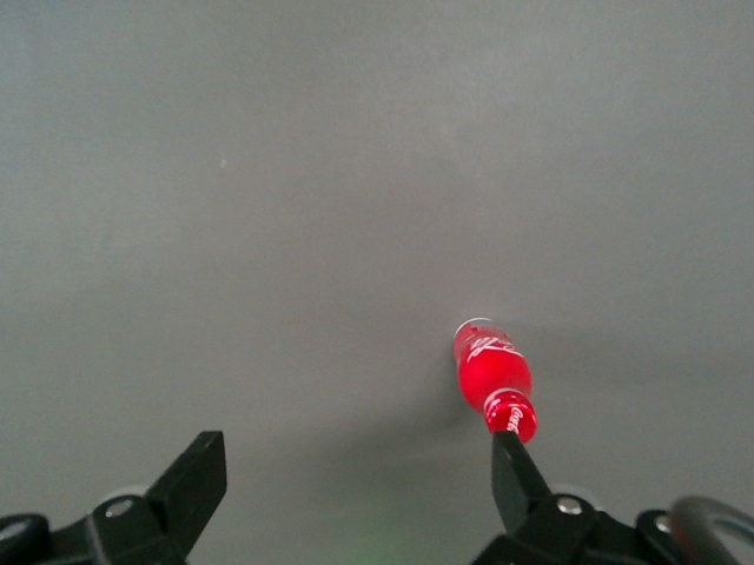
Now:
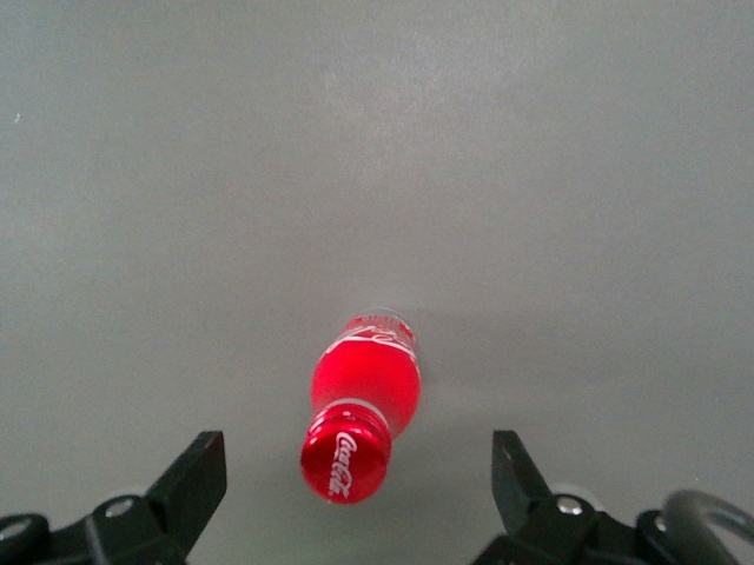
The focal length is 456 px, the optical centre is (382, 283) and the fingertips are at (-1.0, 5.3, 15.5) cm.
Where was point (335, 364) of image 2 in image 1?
[482, 367]
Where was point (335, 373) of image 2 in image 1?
[485, 374]
